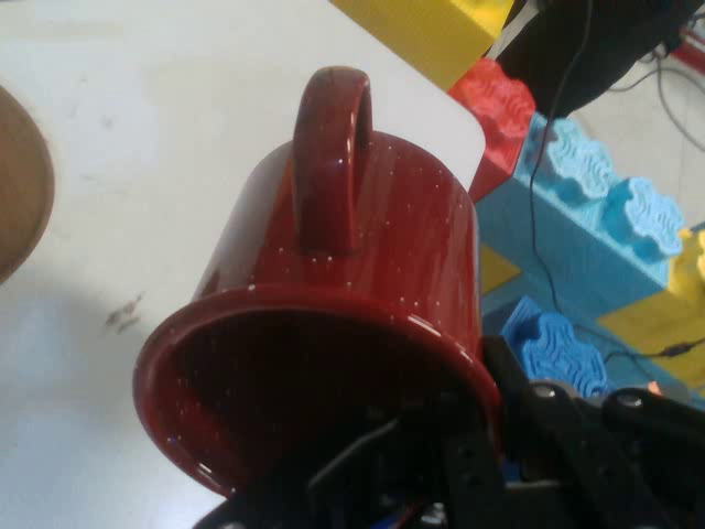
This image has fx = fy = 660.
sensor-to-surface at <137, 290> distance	0.360 meters
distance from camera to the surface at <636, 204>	0.987 meters
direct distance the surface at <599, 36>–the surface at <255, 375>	0.815 meters
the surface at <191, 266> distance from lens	0.381 meters
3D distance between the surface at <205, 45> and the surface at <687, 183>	1.641 meters
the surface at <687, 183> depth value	1.770 meters
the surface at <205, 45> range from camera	0.455 meters
